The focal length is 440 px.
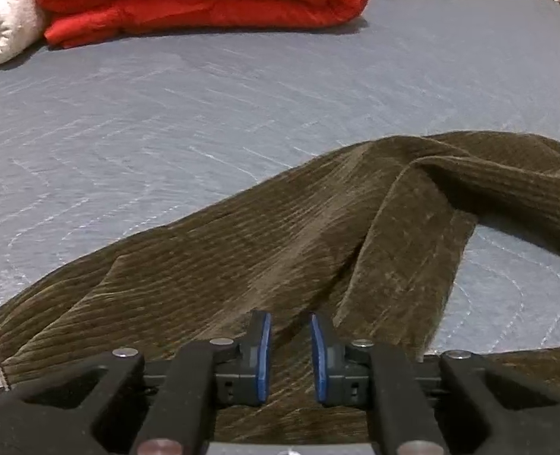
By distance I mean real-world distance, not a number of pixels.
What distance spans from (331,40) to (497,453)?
718 millimetres

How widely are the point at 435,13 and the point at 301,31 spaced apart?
349 millimetres

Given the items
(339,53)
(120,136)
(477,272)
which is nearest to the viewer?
(477,272)

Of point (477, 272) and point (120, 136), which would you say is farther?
point (120, 136)

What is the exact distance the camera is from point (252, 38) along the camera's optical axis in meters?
0.683

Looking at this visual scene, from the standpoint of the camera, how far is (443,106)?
0.548 meters

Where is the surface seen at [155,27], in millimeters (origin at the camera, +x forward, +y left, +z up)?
(693, 221, 348)

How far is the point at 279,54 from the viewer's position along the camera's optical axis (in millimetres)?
639

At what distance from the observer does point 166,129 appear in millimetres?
493

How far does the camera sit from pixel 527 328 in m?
0.308

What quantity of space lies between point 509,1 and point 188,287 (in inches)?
47.52

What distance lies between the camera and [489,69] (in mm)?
649

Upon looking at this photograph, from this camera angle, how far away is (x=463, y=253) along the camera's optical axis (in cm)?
36.5

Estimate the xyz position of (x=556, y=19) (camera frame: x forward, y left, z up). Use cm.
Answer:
(95.4, -77.6, 57.8)

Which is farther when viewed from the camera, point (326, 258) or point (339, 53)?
point (339, 53)

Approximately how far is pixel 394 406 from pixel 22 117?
61.4 cm

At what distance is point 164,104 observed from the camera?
0.532 metres

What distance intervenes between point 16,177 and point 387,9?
0.772 m

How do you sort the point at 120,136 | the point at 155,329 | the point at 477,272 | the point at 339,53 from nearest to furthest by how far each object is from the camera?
the point at 155,329 < the point at 477,272 < the point at 120,136 < the point at 339,53

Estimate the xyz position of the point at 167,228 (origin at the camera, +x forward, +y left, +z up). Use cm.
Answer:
(34.5, 9.1, -0.1)

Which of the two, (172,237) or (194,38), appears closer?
(172,237)

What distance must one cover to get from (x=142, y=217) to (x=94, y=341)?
14.8 centimetres

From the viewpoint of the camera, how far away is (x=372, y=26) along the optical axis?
0.743 m
